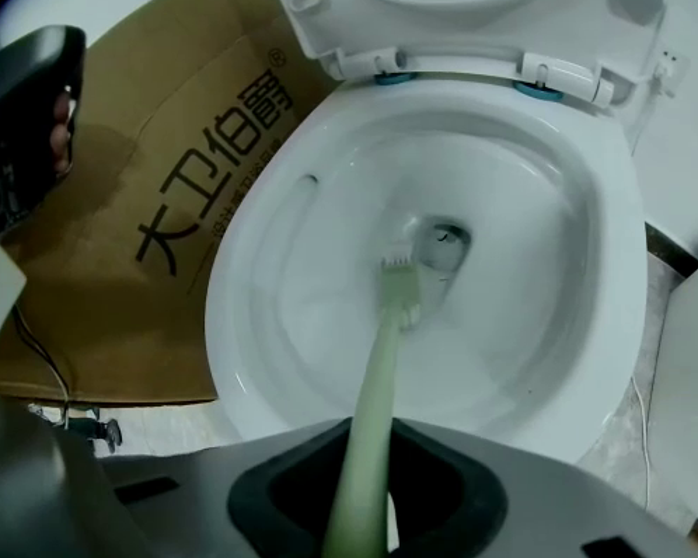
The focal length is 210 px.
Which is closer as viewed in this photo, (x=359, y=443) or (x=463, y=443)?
(x=463, y=443)

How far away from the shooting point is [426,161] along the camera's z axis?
0.260 metres

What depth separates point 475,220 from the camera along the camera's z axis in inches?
10.50

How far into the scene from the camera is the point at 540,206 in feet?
0.561

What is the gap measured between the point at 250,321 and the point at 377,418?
144 millimetres

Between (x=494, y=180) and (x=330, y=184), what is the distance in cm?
20.5

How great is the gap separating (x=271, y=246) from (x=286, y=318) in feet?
0.265

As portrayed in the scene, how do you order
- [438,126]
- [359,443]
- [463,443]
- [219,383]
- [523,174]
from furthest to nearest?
[438,126], [523,174], [219,383], [359,443], [463,443]

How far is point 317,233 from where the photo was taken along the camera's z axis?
0.898 feet

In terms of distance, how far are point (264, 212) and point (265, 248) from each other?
3.8cm

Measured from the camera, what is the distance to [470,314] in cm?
24.0

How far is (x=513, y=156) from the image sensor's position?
0.602ft

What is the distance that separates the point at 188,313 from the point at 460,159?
0.436 meters

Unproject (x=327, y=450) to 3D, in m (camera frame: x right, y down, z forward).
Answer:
(-0.011, 0.069, 0.070)

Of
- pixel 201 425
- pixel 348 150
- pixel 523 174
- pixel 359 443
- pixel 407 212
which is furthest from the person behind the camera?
pixel 201 425

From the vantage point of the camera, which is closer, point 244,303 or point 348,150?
point 244,303

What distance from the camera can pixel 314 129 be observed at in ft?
0.754

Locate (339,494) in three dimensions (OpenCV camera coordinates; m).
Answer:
(-0.007, 0.088, 0.061)

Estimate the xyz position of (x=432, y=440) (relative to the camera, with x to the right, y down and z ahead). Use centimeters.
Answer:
(3.2, 6.3, 6.4)

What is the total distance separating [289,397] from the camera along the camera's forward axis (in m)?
0.150

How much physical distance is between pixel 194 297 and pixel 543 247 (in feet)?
1.509

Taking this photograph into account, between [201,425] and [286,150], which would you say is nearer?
[286,150]

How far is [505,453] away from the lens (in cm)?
4.7
